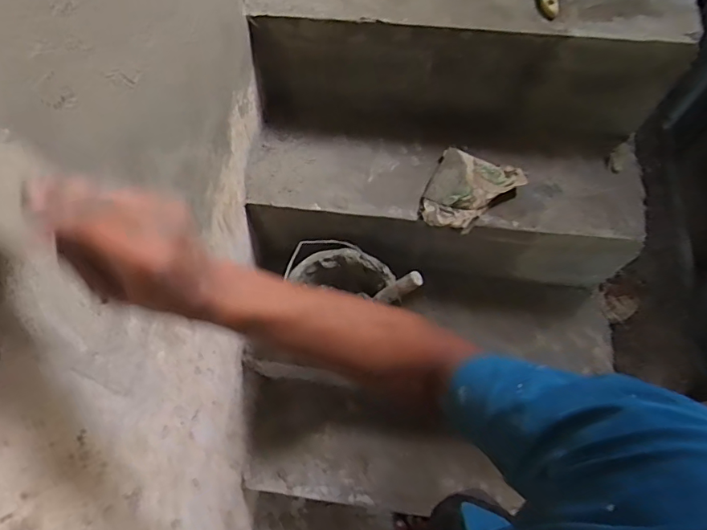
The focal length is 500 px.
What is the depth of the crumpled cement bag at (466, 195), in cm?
104.2
